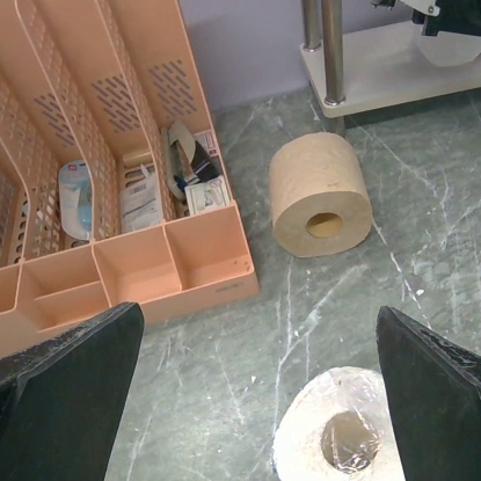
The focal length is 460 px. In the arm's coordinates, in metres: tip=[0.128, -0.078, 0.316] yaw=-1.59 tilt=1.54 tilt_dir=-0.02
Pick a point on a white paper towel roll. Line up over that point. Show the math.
White paper towel roll: at (337, 461)
Spot straight below the gripper: (317, 473)
Gap right in the image: about 0.013 m
Gap up in the image: about 0.007 m
Image right, in the arm's axes = (cos(yaw), sin(yaw)) = (cos(-1.59), sin(-1.59)) = (-0.019, -1.000)
Image up, in the arm's axes = (-sin(yaw), cos(yaw)) = (1.000, -0.019)
Move = gap right * image right + gap up * image up = 0.013 * (-0.019, -1.000) + 0.007 * (1.000, -0.019) = (0.007, -0.013) m
Goal = tip + move = (0.128, -0.078) + (0.007, -0.013) = (0.135, -0.091) m
Length of the move = sqrt(0.007^2 + (-0.013)^2) = 0.015 m
Already lined up (within 0.02 m)? 0.015 < 0.02, so yes
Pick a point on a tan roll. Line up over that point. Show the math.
Tan roll: at (321, 209)
Spot straight below the gripper: (317, 473)
Gap right in the image: about 0.015 m
Gap up in the image: about 0.274 m
Image right, in the arm's axes = (cos(yaw), sin(yaw)) = (cos(-1.59), sin(-1.59)) = (-0.019, -1.000)
Image up, in the arm's axes = (-sin(yaw), cos(yaw)) = (1.000, -0.019)
Move = gap right * image right + gap up * image up = 0.015 * (-0.019, -1.000) + 0.274 * (1.000, -0.019) = (0.274, -0.020) m
Goal = tip + move = (0.128, -0.078) + (0.274, -0.020) = (0.402, -0.098) m
Length of the move = sqrt(0.274^2 + (-0.020)^2) = 0.275 m
Already lined up (within 0.02 m)? 0.275 >= 0.02, so no
